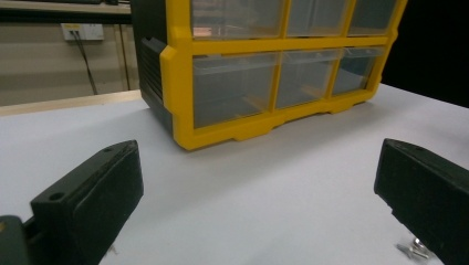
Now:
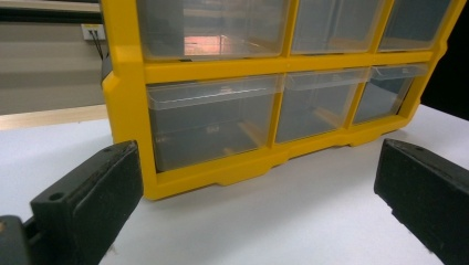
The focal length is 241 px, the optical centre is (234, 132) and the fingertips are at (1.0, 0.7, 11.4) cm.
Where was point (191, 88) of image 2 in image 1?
[219, 60]
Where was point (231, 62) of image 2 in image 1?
[246, 41]
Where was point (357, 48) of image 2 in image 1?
[332, 32]
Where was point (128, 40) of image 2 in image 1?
[183, 22]
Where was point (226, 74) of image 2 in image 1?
[243, 50]
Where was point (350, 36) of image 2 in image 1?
[325, 26]
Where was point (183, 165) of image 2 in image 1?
[209, 124]
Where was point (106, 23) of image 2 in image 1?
[168, 10]
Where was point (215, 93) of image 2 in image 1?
[235, 63]
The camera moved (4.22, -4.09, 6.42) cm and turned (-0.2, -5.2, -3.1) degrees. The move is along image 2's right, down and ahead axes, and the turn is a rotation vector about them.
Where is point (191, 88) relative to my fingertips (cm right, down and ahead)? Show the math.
Same point in image 1: (219, 60)
Lens distortion: small
With the camera's turn undone = (219, 60) rotated by (0.2, 5.2, 3.1) degrees = (245, 59)
Shift in x = 245 - 191 = 54 px
Pixels from centre = 245 - 234 = 11 px
Depth = (focal length · move right - pixels from centre · move ahead) / shift = (241 · 4.22 - 11 · 6.42) / 54 = (1017.02 - 70.62) / 54 = 946.4 / 54 = 17.5 cm
Right of the camera = (x - centre x) · depth / focal length = (191 - 234) · 17.5 / 241 = -3.1 cm
Down from the camera = (y - centre y) · depth / focal length = (88 - 132) · 17.5 / 241 = -3.2 cm
Offset = (right, down, depth) - fingertips = (-3.1, -3.2, 17.5) - (1.0, 0.7, 11.4) = (-4.1, -3.9, 6.1) cm
Would the fingertips close on that exact spot? no
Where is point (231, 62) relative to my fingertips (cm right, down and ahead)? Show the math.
Same point in image 1: (246, 41)
Lens distortion: small
With the camera's turn undone = (246, 41) rotated by (0.2, 5.2, 3.1) degrees = (273, 41)
Shift in x = 273 - 231 = 42 px
Pixels from centre = 273 - 234 = 39 px
Depth = (focal length · move right - pixels from centre · move ahead) / shift = (241 · 4.22 - 39 · 6.42) / 42 = (1017.02 - 250.38) / 42 = 766.64 / 42 = 18.3 cm
Right of the camera = (x - centre x) · depth / focal length = (231 - 234) · 18.3 / 241 = -0.2 cm
Down from the camera = (y - centre y) · depth / focal length = (62 - 132) · 18.3 / 241 = -5.3 cm
Offset = (right, down, depth) - fingertips = (-0.2, -5.3, 18.3) - (1.0, 0.7, 11.4) = (-1.2, -6.0, 6.9) cm
Would the fingertips close on that exact spot? no
